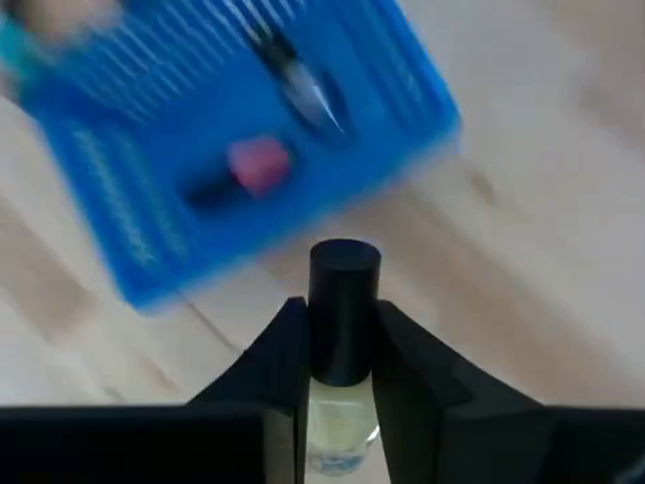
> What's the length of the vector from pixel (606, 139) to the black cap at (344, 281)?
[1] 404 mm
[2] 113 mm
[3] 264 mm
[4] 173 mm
4
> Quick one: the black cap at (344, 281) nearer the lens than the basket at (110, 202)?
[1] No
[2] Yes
2
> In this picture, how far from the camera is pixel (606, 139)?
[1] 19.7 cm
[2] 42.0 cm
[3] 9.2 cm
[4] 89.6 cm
1
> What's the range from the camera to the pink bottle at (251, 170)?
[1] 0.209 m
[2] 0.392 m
1
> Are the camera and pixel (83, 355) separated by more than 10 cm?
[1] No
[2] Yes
2
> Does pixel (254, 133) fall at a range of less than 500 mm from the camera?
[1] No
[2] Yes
2
